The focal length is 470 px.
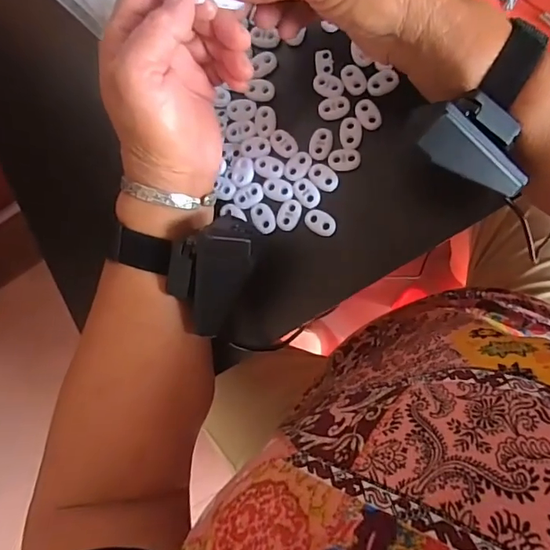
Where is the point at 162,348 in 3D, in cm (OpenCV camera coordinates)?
(-6.6, 4.3, 29.1)

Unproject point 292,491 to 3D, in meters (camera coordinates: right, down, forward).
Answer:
(0.009, 0.104, 0.233)

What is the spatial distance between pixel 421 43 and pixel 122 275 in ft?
0.688

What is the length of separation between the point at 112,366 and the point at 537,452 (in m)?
0.221

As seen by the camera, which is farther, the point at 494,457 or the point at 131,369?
the point at 131,369

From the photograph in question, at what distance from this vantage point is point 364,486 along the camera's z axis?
0.714ft

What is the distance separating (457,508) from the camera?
0.188 meters

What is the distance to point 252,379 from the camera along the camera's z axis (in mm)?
615

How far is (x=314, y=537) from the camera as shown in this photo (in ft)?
0.692

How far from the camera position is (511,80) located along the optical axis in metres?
0.228

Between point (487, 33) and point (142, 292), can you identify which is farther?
point (142, 292)

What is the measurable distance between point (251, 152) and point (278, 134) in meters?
0.023

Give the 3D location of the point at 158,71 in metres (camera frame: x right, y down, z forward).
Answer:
(-0.059, -0.106, 0.245)

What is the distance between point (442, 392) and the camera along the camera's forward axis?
23.4 cm

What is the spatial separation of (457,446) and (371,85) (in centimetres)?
23.9

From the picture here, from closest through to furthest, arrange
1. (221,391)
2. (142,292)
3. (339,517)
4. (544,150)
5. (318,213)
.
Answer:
(339,517), (544,150), (142,292), (318,213), (221,391)

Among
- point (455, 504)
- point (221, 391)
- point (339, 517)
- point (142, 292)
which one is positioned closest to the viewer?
point (455, 504)

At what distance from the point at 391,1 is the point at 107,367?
25.1cm

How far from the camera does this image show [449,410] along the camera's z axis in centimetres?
22.1

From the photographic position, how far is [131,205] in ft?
0.907

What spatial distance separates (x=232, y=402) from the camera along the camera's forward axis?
605 mm

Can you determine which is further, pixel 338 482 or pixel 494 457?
pixel 338 482

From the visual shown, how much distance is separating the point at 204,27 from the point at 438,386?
0.796ft
